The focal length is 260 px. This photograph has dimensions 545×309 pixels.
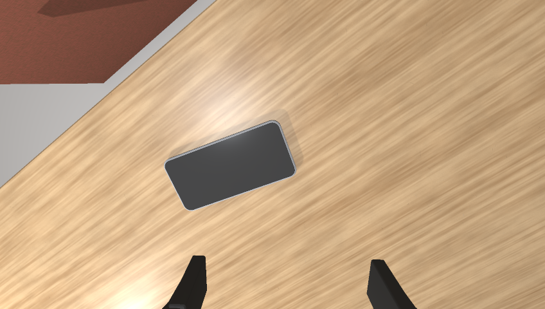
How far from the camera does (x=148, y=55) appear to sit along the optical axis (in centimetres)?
112.9

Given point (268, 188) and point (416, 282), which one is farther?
point (416, 282)

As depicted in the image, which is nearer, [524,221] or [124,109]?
[124,109]

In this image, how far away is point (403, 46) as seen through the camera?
284 mm

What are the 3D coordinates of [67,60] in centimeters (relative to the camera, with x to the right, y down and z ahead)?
(-67.2, -30.6, 84.5)

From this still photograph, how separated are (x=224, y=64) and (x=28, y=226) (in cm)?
35.6

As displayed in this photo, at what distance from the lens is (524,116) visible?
300 mm

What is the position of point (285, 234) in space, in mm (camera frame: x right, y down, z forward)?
(17, 108, 351)

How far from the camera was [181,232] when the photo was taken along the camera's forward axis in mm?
355

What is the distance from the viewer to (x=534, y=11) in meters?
0.271

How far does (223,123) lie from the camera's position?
0.312 meters

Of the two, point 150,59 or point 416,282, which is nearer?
point 150,59

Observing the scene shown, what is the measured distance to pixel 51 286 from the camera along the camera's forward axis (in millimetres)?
386

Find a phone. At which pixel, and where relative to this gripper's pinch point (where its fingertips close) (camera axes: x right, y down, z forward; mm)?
(231, 166), offset (-58, -49, 181)

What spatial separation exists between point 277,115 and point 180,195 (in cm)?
16.0

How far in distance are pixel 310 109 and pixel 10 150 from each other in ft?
5.382

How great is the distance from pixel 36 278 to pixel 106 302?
4.16 inches

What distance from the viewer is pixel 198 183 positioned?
326 mm
